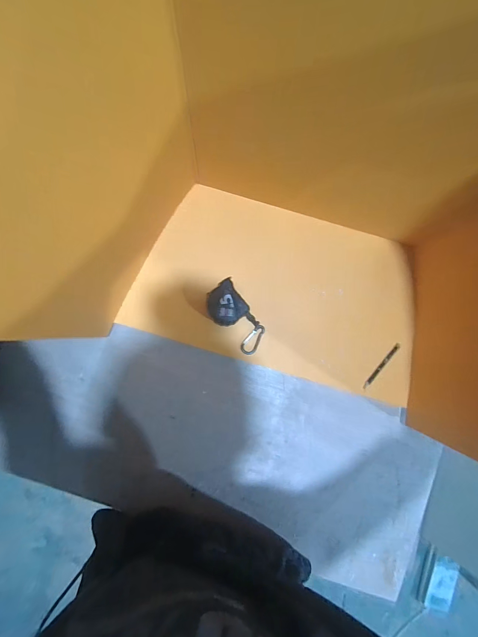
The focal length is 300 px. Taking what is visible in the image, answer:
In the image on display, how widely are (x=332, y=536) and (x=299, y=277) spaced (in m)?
0.487

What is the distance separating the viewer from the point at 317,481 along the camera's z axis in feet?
1.872

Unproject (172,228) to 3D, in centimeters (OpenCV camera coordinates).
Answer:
(-12.1, -16.4, 55.1)

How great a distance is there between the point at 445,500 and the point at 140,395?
4.759ft

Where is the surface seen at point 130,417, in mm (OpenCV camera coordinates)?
(-201, 183, 563)

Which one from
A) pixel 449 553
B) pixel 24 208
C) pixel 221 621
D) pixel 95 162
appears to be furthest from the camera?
pixel 449 553

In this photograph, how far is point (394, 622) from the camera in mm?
1273

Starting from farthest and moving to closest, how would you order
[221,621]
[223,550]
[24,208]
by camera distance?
[223,550] > [24,208] > [221,621]

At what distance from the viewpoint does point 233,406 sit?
0.573 metres

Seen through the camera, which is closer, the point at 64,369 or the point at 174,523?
the point at 174,523

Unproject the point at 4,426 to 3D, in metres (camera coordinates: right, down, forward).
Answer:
(-0.429, 0.198, 0.555)

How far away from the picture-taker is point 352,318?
572mm

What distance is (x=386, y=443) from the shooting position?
579mm

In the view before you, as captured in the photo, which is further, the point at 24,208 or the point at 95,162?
the point at 95,162

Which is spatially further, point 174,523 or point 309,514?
point 309,514

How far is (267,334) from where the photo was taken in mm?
585

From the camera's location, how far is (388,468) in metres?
0.580

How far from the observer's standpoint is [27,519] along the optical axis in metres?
1.365

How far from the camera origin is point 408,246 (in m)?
0.554

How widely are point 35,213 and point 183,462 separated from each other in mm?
471

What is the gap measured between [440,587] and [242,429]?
4.945 feet

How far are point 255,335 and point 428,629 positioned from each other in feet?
5.536

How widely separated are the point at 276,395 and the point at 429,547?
55.25 inches
